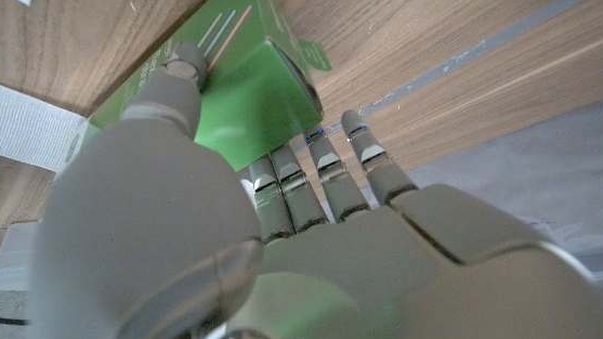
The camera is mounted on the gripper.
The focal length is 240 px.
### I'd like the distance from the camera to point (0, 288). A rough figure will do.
around 15 in

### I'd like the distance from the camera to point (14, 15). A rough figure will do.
around 6 in

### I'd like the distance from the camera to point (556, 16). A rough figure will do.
around 9 in

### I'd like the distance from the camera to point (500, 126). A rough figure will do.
around 16 in

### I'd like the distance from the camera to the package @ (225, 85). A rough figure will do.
around 4 in

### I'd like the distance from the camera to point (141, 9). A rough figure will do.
around 6 in

